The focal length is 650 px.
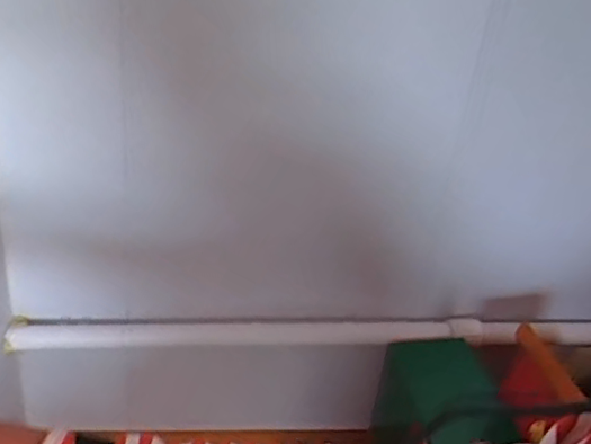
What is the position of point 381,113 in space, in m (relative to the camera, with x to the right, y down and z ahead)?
(0.098, -0.125, 0.743)

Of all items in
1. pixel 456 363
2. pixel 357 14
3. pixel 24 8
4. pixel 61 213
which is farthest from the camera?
pixel 456 363

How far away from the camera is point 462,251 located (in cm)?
94.4

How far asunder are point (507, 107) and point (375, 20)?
0.18 meters

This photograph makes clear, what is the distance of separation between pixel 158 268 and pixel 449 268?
0.43m

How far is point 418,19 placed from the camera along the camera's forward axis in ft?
1.78

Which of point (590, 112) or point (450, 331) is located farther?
point (450, 331)

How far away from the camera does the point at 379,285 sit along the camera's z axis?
1.00m

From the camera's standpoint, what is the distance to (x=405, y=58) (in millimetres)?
621

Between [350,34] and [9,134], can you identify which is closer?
[350,34]

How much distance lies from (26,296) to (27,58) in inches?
12.30

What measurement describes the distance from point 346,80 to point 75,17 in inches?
11.93

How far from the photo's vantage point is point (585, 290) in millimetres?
1006

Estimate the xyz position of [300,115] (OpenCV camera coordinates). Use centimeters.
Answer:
(0.6, -13.5, 82.2)

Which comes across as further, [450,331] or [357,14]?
[450,331]

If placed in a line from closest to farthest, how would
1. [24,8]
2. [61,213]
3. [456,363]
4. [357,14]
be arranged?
[357,14], [24,8], [61,213], [456,363]

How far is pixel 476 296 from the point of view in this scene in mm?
1012

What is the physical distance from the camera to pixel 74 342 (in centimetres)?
82.1

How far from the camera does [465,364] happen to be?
0.90m

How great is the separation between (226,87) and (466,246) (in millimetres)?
408

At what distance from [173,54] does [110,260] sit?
0.28 meters

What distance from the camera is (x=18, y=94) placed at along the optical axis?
0.73m

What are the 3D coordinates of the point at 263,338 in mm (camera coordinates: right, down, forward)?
(-42, 154, 861)
